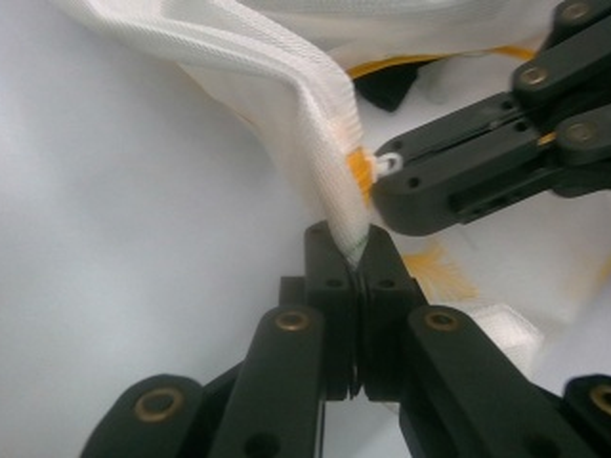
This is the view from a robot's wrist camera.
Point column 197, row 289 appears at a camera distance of 151 mm.
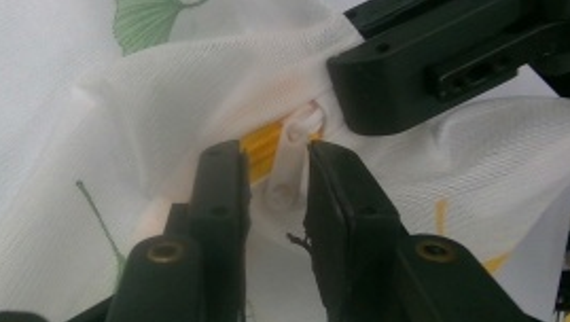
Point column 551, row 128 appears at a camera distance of 144 mm.
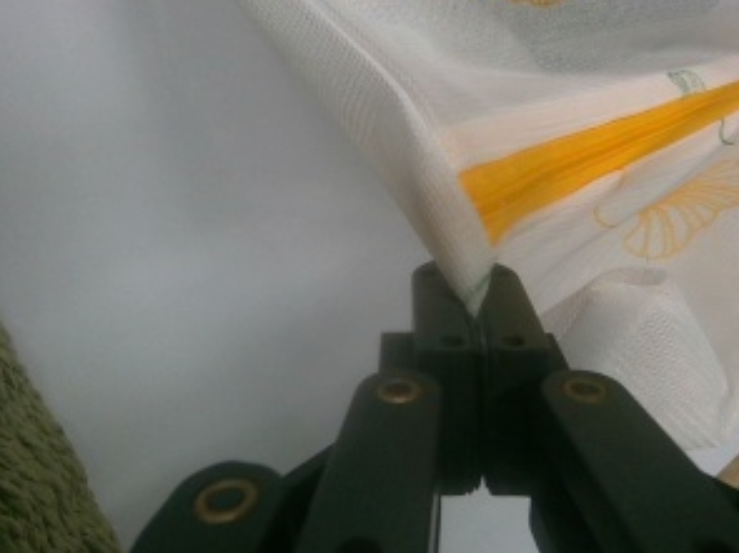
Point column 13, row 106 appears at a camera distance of 147 mm.
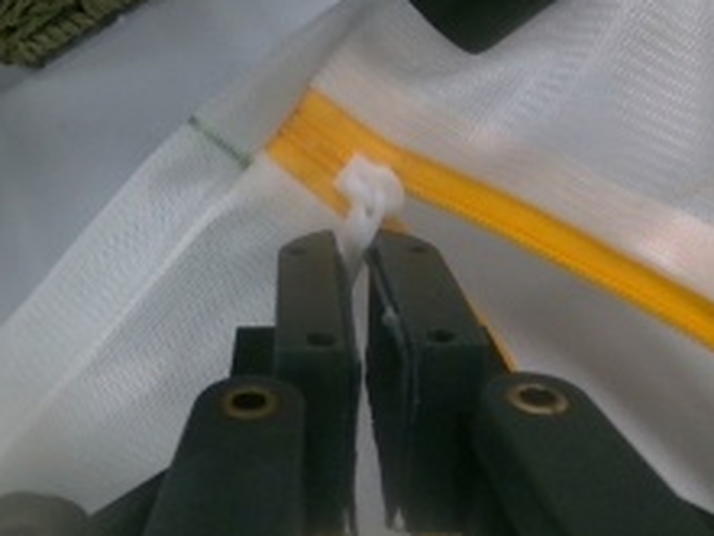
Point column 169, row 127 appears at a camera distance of 178 mm.
